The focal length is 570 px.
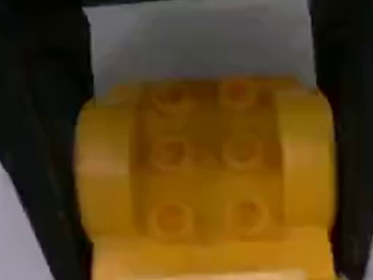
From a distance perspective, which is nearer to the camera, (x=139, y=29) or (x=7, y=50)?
(x=7, y=50)

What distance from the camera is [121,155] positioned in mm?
122

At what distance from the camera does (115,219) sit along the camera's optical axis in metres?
0.124

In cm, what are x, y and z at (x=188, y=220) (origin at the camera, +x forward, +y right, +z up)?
(12.3, 0.1, -1.8)

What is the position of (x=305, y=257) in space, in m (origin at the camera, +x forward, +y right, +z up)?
(0.119, 0.025, -0.025)

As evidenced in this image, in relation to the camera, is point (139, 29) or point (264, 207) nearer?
point (264, 207)

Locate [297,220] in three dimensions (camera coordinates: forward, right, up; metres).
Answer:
(0.122, 0.024, -0.018)

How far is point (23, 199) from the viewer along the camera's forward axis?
117 millimetres

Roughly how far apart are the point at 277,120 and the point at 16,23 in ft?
0.182

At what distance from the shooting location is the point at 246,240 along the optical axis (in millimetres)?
123

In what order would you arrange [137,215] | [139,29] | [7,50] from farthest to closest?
1. [139,29]
2. [137,215]
3. [7,50]

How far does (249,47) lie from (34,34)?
0.084 meters

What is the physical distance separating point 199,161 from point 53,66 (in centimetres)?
3.6

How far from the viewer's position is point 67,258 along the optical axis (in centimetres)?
12.3

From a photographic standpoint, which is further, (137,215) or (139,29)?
(139,29)

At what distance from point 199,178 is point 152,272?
23mm

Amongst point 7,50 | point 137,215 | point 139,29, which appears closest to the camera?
point 7,50

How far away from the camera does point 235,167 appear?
12.5 cm

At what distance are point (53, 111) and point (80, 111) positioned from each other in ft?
0.044

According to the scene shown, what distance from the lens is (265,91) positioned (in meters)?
0.130

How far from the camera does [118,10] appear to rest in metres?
0.193

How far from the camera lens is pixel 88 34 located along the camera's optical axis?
0.497 feet

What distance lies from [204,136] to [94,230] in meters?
0.032
